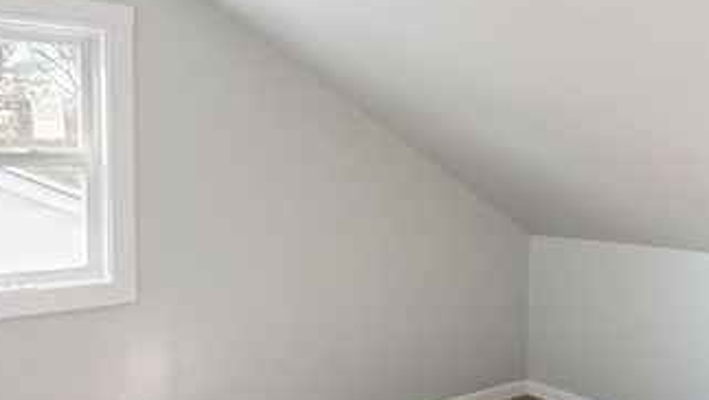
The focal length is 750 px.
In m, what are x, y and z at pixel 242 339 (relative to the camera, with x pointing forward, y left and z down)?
(3.32, 0.48, 0.61)

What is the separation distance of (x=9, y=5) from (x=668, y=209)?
2661 mm

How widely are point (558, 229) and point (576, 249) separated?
0.49ft

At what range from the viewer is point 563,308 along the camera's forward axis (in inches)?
163

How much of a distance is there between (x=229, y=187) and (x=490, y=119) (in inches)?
44.7

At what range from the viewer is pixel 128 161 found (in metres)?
2.95

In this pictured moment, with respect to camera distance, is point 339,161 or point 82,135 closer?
point 82,135

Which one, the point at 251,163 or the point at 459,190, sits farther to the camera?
the point at 459,190

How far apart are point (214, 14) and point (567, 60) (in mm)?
1519

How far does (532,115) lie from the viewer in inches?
111

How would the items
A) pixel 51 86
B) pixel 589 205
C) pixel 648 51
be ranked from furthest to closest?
pixel 589 205
pixel 51 86
pixel 648 51

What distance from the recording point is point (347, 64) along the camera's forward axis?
3.13 m

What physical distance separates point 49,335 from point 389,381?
66.0 inches

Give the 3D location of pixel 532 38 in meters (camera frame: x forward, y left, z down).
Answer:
(2.30, -0.56, -0.50)

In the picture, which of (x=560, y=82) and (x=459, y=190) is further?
(x=459, y=190)

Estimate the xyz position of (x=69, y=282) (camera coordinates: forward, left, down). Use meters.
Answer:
(2.93, 1.07, 0.31)

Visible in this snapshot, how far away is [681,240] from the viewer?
3390mm

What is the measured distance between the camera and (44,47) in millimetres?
2886

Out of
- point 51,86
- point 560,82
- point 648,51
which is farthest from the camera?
point 51,86

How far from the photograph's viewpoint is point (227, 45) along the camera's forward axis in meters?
3.18

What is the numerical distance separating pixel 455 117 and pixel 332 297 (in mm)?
1061

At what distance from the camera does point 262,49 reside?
3.27 m

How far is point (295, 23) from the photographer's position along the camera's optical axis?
9.70 feet
